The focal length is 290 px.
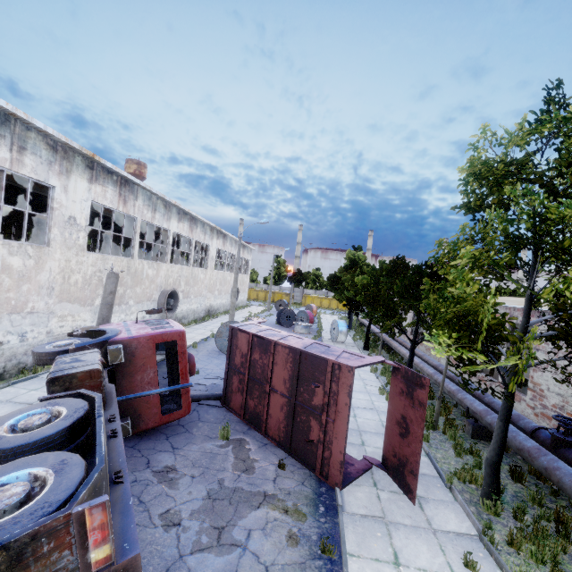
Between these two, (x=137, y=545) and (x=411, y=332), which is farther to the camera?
(x=411, y=332)

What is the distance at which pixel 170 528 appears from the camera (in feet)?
18.3

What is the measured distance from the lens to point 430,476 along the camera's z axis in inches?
317

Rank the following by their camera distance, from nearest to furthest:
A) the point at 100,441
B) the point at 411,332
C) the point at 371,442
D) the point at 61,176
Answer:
the point at 100,441 → the point at 371,442 → the point at 61,176 → the point at 411,332

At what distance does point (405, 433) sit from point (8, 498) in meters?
7.51

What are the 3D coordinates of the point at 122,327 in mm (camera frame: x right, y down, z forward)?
(-5079, 1294, 8906)

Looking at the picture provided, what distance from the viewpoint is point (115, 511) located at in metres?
3.27

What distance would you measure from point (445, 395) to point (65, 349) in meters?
16.5

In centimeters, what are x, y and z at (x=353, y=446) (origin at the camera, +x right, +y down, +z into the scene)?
(215, 512, 913)

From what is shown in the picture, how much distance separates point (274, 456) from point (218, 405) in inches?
137

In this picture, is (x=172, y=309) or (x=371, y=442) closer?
(x=371, y=442)

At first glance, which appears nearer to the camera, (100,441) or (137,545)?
(137,545)

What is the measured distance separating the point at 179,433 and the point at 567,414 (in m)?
13.7

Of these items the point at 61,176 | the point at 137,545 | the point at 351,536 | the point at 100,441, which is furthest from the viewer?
the point at 61,176

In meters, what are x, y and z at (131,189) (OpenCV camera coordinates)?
(-9.27, -5.83, 17.19)

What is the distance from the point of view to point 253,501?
6.46m

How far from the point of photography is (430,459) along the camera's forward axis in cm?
884

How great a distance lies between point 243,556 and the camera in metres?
5.18

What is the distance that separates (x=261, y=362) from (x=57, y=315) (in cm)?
1044

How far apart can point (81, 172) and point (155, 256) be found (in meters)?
35.7

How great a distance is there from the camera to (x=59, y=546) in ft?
8.06

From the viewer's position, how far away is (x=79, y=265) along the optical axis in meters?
14.0

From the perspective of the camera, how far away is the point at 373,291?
1338cm
